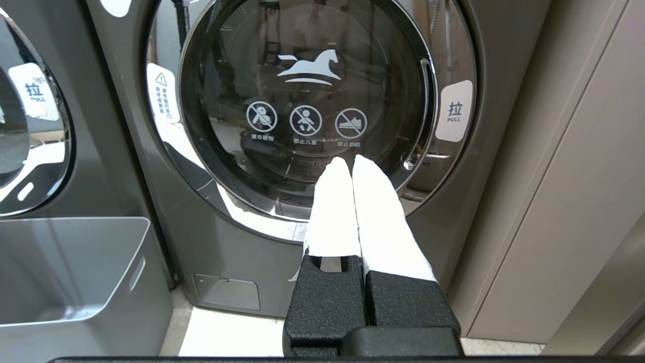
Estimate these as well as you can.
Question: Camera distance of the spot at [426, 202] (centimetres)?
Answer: 61.2 centimetres

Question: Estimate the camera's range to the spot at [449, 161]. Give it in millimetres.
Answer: 562 millimetres

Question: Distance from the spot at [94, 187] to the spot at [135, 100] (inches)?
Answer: 10.3 inches

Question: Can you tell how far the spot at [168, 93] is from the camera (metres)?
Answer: 0.533 metres

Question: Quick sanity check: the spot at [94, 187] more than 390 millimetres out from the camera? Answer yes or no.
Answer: yes

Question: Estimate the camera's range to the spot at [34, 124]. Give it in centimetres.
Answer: 60.4 centimetres

